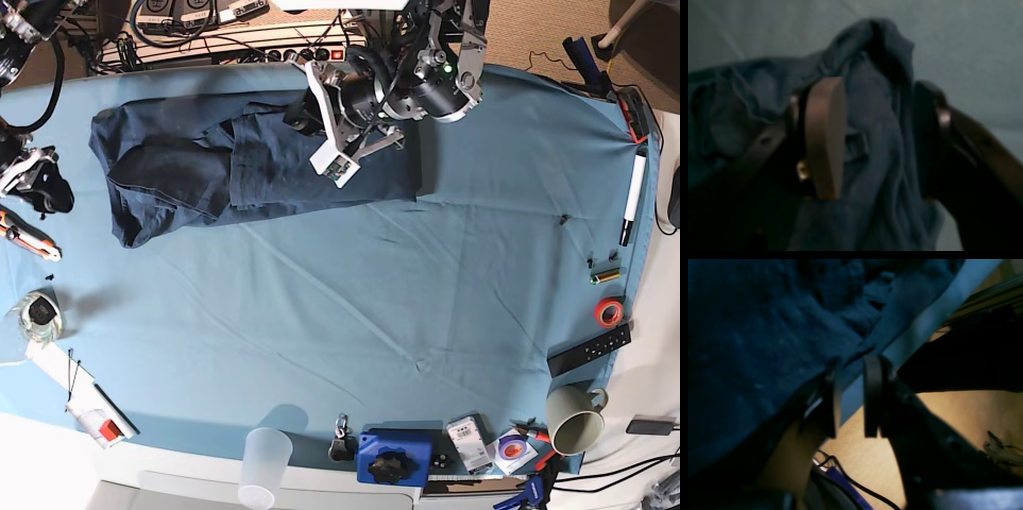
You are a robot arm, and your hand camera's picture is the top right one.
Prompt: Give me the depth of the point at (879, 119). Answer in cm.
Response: 22.6 centimetres

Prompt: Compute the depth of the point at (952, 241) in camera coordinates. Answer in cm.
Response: 21.1 centimetres

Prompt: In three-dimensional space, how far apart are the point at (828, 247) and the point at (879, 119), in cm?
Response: 11.2 centimetres

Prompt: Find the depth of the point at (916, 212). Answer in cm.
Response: 21.2 centimetres

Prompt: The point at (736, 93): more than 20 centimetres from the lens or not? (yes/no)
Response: yes

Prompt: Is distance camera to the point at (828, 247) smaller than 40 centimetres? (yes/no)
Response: yes

